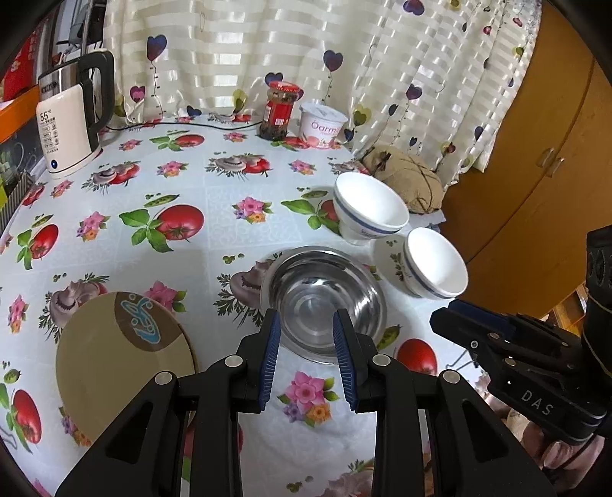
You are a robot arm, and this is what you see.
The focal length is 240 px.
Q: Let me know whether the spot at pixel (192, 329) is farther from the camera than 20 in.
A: nope
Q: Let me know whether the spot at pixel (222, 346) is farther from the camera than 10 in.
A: nope
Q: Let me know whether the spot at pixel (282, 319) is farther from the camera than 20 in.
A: nope
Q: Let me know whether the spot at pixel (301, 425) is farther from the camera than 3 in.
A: yep
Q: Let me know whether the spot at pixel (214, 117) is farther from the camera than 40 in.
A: nope
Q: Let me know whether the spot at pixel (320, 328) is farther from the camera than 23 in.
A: nope
